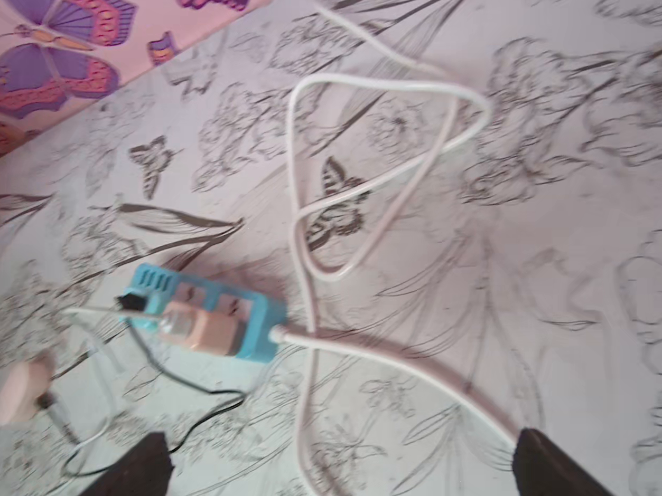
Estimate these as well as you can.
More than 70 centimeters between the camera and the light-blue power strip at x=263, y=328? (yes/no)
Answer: no
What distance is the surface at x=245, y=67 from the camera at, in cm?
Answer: Roughly 42.7 centimeters.
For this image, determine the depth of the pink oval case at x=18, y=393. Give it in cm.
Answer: The camera is 37.2 centimeters from the pink oval case at x=18, y=393.
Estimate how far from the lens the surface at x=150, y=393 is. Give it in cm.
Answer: Roughly 33.5 centimeters from the viewpoint.
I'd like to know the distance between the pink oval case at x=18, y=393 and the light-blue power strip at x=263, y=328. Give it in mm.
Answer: Close to 297 millimeters.
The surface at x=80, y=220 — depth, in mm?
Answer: It's about 466 millimeters away.
